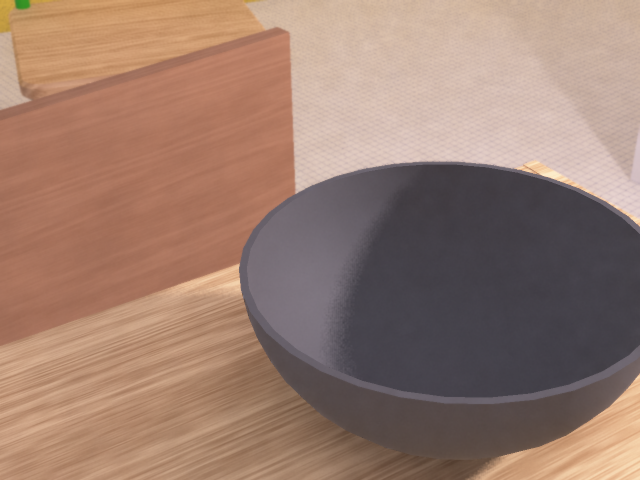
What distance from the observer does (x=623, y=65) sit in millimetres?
2781

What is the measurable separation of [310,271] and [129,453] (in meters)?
0.107

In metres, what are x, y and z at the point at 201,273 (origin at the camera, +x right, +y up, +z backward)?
(-0.124, -0.035, -1.043)

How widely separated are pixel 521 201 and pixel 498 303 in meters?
0.046

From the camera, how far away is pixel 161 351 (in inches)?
16.90

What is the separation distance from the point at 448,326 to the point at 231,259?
0.648 meters

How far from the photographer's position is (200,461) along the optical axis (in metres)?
0.373

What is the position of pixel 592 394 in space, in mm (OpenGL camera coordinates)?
(88, -50, -319)

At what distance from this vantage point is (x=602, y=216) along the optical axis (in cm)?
40.8

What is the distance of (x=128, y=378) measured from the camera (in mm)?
415

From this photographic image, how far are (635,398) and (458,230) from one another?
0.345ft

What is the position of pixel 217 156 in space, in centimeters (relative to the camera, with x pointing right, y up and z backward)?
(-10.2, 8.3, -99.2)

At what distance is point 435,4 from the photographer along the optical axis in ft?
10.625

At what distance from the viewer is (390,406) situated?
1.035 feet

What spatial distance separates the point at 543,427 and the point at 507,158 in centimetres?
205.4

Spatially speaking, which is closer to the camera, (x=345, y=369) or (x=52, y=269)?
(x=345, y=369)

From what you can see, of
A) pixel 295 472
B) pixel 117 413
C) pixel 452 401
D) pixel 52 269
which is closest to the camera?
pixel 452 401

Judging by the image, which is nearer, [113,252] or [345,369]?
[345,369]

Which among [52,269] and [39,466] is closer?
[39,466]

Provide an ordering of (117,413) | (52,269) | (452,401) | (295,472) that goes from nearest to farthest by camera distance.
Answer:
(452,401) → (295,472) → (117,413) → (52,269)

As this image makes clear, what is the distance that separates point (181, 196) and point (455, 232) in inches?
22.56

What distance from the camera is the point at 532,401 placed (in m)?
0.309

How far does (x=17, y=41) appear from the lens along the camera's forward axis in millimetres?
1755
